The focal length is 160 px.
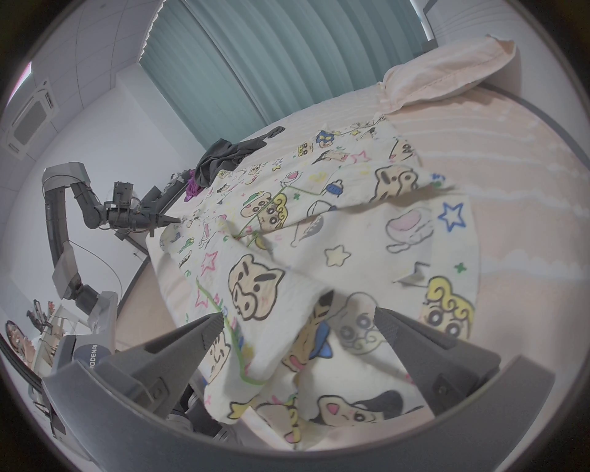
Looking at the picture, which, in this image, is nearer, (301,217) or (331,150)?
(301,217)

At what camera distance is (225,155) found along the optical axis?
60.7 centimetres

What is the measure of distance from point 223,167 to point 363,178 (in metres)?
0.556

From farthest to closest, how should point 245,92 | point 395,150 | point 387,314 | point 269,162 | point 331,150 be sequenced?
point 245,92, point 269,162, point 331,150, point 395,150, point 387,314

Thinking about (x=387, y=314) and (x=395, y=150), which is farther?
(x=395, y=150)

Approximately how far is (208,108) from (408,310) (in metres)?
2.659

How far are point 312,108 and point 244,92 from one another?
1.092 m

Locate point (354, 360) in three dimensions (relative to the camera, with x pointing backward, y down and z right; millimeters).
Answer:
(-69, 67, 32)

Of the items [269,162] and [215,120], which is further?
[215,120]

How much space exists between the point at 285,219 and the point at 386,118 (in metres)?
0.272

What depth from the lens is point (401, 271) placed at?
9.0cm

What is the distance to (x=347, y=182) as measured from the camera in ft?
0.494

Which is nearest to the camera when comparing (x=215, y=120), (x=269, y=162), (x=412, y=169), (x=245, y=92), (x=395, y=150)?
(x=412, y=169)

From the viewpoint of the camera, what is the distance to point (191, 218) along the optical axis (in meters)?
0.374

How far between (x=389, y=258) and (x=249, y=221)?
0.154 meters

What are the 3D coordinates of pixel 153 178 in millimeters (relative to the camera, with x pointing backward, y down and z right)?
(-1964, -939, -2319)

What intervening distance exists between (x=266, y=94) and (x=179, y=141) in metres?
1.790

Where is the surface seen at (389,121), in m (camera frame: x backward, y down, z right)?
(-0.215, -0.201, 0.166)

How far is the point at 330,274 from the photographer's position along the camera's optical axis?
117 millimetres

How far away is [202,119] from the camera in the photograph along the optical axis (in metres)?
1.825

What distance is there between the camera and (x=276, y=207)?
0.605 ft

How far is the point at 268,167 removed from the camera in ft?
1.147

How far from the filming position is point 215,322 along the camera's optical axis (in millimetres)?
80
